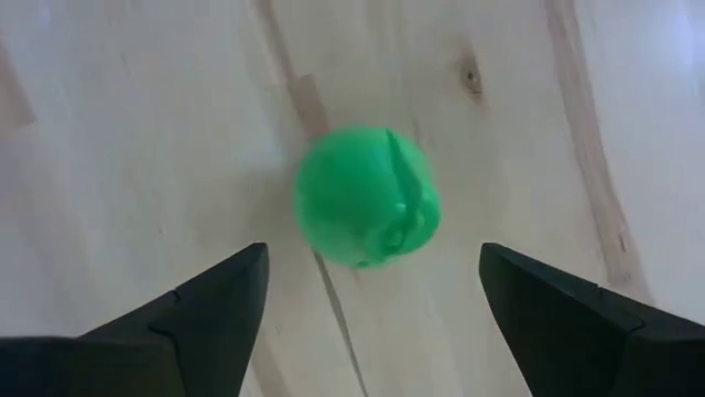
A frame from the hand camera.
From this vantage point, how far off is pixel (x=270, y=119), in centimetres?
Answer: 15.4 centimetres
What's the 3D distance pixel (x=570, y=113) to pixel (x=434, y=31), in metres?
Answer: 0.072 metres
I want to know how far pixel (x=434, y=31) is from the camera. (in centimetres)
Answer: 15.0 centimetres
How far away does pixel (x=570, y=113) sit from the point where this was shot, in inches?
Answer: 6.3 inches
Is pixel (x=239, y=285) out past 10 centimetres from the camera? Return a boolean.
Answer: False
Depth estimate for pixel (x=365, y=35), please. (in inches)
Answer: 5.9 inches
